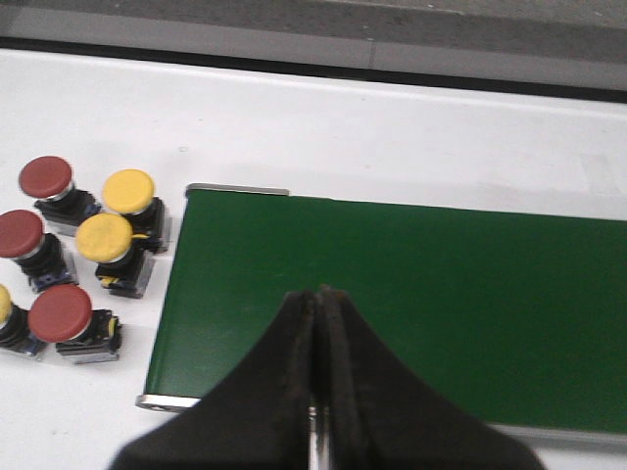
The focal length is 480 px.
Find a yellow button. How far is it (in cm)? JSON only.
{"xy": [129, 188], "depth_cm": 35.3}
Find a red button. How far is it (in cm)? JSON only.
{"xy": [60, 315], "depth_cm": 30.2}
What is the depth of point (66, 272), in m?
0.372
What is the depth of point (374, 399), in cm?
7.1
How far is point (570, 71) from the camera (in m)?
0.498
